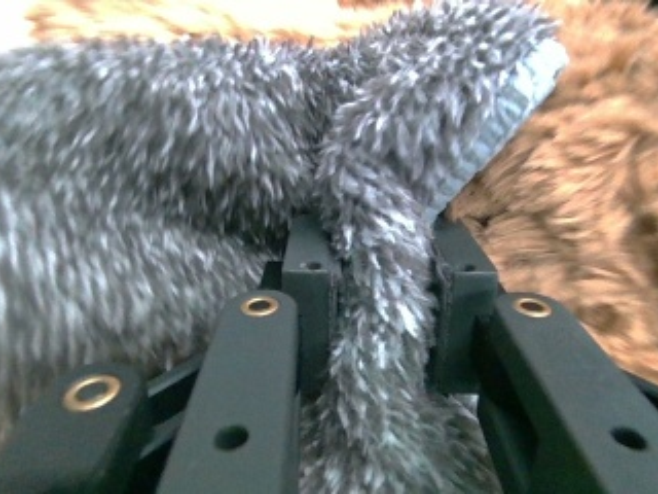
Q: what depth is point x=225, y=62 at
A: Estimated at 11.2 cm.
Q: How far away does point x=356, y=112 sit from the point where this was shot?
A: The depth is 9.6 cm.
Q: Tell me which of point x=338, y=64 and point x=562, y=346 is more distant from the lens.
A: Point x=338, y=64 is the farther one.
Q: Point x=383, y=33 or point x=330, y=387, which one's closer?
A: Pretty sure it's point x=330, y=387.
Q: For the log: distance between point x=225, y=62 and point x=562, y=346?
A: roughly 9.8 cm
